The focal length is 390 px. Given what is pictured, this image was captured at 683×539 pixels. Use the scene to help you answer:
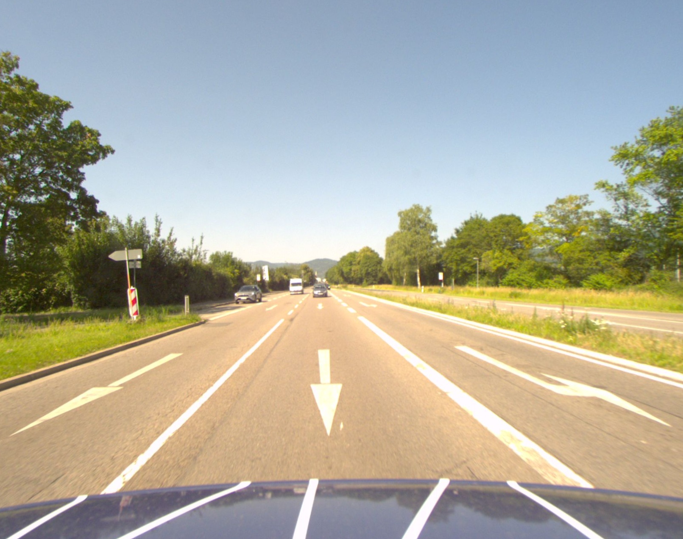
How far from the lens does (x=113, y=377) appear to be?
22.5ft

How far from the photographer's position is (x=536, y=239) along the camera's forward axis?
50.7m

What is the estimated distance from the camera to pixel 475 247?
7276cm

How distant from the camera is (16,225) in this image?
2013cm

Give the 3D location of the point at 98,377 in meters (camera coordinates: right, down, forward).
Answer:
(-4.64, 2.07, 6.95)

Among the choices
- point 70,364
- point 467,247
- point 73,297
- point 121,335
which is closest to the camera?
point 70,364

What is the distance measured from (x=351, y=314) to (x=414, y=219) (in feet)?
212

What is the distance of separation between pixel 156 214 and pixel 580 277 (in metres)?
46.4

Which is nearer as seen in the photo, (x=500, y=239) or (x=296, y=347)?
(x=296, y=347)

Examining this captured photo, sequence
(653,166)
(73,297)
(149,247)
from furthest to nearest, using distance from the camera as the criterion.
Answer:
(653,166) → (149,247) → (73,297)

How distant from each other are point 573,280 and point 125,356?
53.9 m

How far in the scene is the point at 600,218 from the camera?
46687mm

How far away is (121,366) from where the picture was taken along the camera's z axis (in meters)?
7.84

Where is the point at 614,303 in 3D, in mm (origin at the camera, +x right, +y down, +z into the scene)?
(18776, 2428, 28105)

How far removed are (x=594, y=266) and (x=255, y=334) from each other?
147ft

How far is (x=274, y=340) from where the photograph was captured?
37.1 ft

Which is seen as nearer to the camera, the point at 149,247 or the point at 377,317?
the point at 377,317

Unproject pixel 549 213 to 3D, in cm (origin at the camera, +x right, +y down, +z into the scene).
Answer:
(2660, -710, 5230)

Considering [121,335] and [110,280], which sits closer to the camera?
[121,335]

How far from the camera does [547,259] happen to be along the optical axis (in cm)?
6058

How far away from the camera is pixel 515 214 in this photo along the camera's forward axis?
240ft

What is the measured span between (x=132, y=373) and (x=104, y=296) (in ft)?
69.2

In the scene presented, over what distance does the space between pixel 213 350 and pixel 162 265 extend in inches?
836
